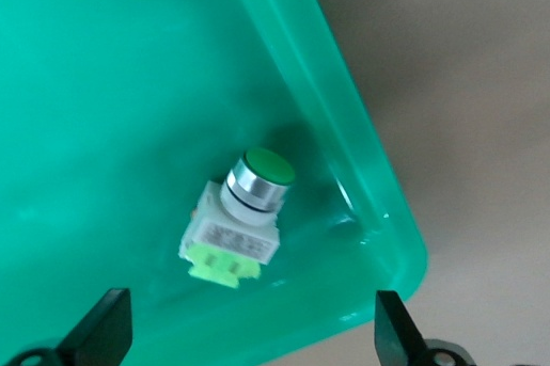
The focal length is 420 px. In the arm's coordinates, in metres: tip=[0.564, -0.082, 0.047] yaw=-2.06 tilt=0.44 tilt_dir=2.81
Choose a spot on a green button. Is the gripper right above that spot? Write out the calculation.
Green button: at (240, 213)
Spot straight below the gripper: (253, 251)
Offset right in the image ≈ -0.005 m
Offset up in the image ≈ 0.019 m
Image right, in the arm's axes = (cos(yaw), sin(yaw)) = (cos(-2.06), sin(-2.06)) = (-0.470, -0.883)
Image up, in the arm's axes = (-sin(yaw), cos(yaw)) = (0.883, -0.470)
Move = offset right × image right + offset up × image up = -0.005 × (-0.470, -0.883) + 0.019 × (0.883, -0.470) = (0.019, -0.005) m
Target = tip + move = (0.564, -0.082) + (0.019, -0.005) = (0.583, -0.087) m
Length of the move = √(0.019² + (-0.005)²) = 0.01965 m
Lined up (within 0.02 m)? 0.01965 < 0.02, so yes
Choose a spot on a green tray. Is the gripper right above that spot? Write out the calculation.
Green tray: at (64, 96)
Spot straight below the gripper: (253, 251)
Offset right in the image ≈ -0.077 m
Offset up in the image ≈ 0.066 m
Image right, in the arm's axes = (cos(yaw), sin(yaw)) = (cos(-2.06), sin(-2.06)) = (-0.470, -0.883)
Image up, in the arm's axes = (-sin(yaw), cos(yaw)) = (0.883, -0.470)
Move = offset right × image right + offset up × image up = -0.077 × (-0.470, -0.883) + 0.066 × (0.883, -0.470) = (0.094, 0.037) m
Target = tip + move = (0.564, -0.082) + (0.094, 0.037) = (0.658, -0.045) m
Length of the move = √(0.094² + 0.037²) = 0.101 m
Lined up (within 0.02 m)? 0.101 ≥ 0.02, so no
